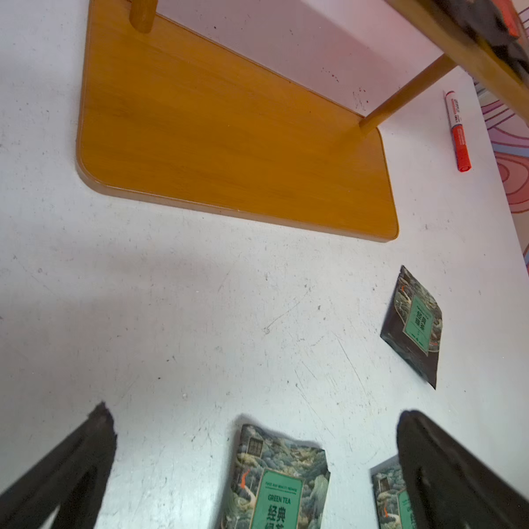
Quick check: fingertips to the green label located at x=278, y=497, along the approach axis, how far? Use a full sentence. -> The axial distance from the jaws to the green label located at x=278, y=497 is 3.6 cm.
I'm aiming for the green label located at x=278, y=497: left or right from here? Use a full sentence. -> To grasp the green label located at x=278, y=497, the jaws have to slide right.
Tell me whether the green label located at x=278, y=497 is above or below the gripper axis in the wrist view, and how far. Use a full sentence. -> In the gripper frame, the vertical correction needed to align with the green label located at x=278, y=497 is 11.1 cm down.
